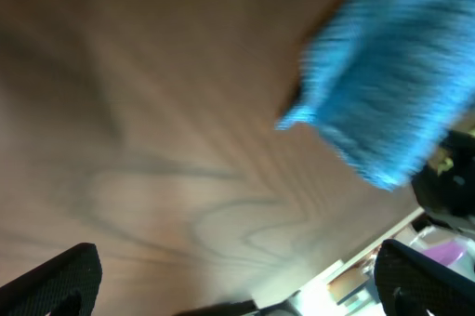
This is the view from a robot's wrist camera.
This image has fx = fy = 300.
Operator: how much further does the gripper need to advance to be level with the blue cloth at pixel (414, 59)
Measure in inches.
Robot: 1.8
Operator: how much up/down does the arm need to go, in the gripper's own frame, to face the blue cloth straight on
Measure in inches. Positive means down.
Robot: -2.1
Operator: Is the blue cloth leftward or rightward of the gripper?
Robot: right
